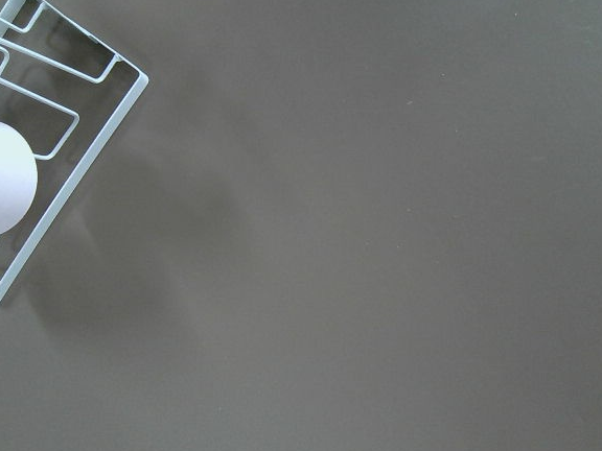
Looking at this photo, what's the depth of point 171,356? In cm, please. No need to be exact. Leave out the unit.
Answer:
38
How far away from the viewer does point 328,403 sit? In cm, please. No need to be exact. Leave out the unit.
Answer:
36
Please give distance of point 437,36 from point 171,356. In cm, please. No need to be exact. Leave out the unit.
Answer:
32
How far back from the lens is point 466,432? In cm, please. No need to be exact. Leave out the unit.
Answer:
35
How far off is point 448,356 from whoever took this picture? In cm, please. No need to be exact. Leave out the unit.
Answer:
36
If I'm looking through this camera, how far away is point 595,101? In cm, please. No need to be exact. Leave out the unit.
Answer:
35
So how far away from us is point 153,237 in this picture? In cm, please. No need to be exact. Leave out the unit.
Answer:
38
